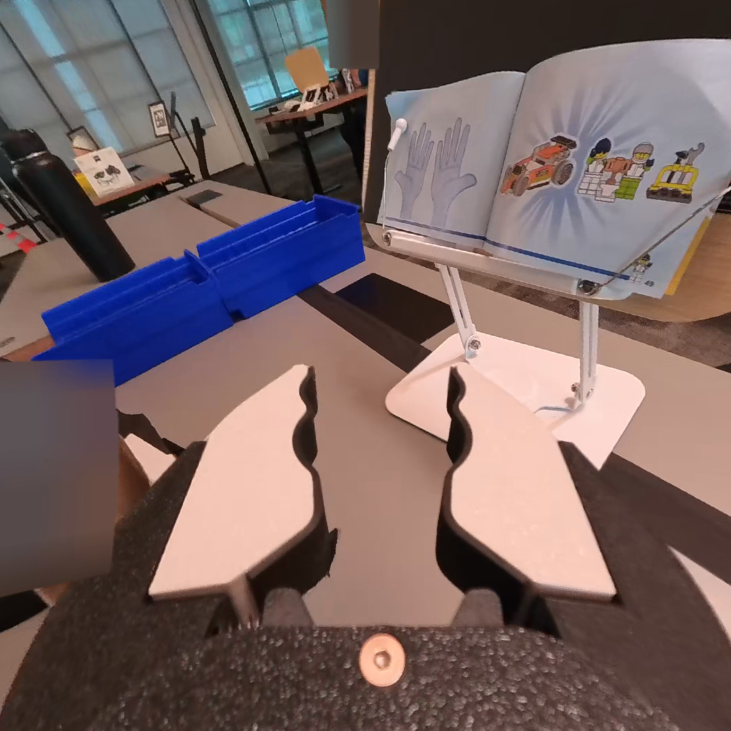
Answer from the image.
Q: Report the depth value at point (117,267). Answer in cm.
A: It's roughly 92.7 cm from the lens.
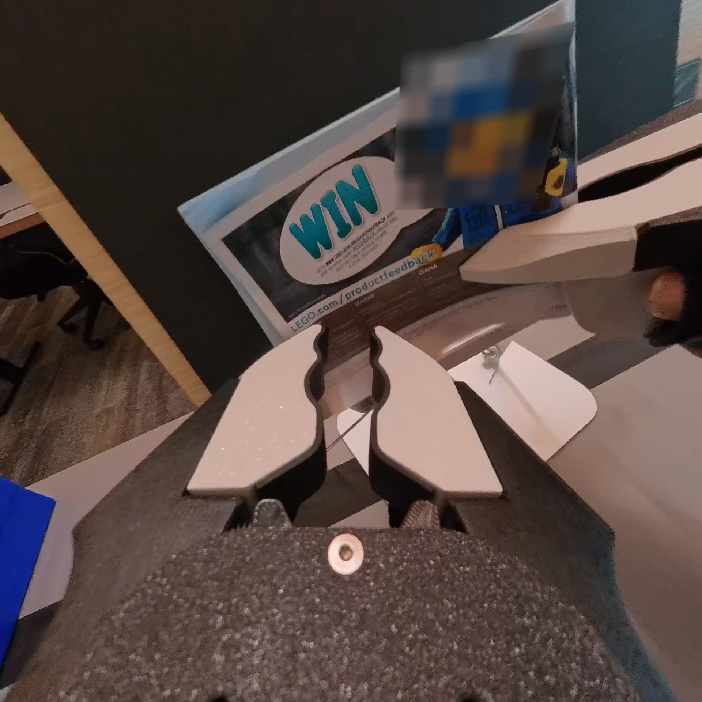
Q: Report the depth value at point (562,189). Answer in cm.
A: It's roughly 10.0 cm from the lens.
